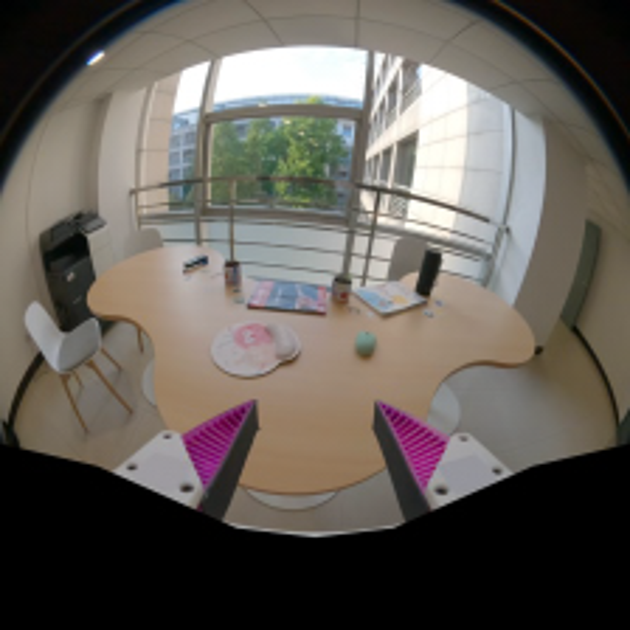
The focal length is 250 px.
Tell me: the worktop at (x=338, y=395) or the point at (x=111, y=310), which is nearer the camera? worktop at (x=338, y=395)
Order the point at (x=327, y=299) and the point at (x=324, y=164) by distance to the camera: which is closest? point at (x=327, y=299)
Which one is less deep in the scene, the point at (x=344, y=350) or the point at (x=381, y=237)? point at (x=344, y=350)
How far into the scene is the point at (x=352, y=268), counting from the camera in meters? 2.30
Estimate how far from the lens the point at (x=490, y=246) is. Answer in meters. 2.00
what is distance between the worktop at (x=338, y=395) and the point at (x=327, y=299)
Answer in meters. 0.45
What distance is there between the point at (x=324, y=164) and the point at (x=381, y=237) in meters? 0.83
